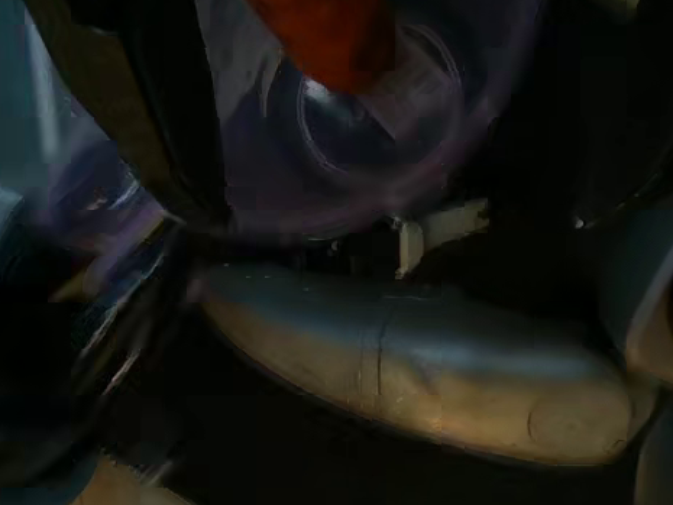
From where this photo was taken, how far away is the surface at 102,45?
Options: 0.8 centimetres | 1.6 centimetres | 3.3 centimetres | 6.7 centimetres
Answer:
6.7 centimetres
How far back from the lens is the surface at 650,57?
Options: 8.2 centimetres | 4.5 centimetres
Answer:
8.2 centimetres
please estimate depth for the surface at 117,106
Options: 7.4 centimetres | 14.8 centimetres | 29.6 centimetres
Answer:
7.4 centimetres
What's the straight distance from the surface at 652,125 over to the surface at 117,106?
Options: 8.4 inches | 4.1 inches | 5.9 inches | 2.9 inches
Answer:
2.9 inches
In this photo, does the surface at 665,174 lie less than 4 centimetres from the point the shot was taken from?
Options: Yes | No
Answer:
No
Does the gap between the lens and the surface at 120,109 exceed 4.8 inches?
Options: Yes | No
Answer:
No
